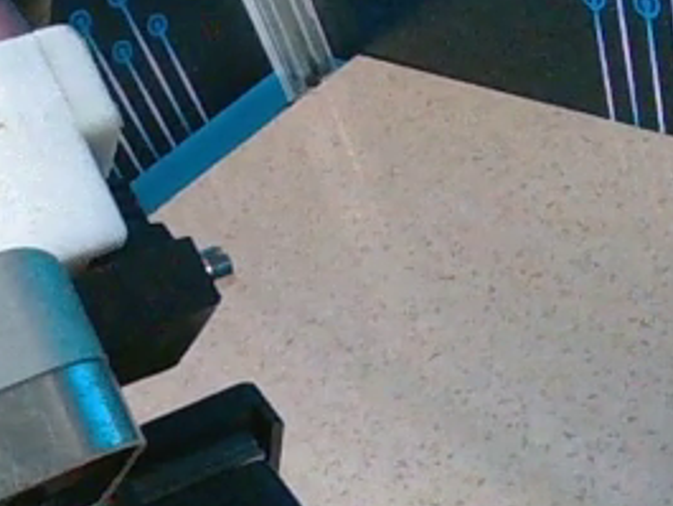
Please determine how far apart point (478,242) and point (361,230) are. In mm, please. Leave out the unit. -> 85
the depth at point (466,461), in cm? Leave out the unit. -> 49.3
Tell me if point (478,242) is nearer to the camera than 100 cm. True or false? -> True
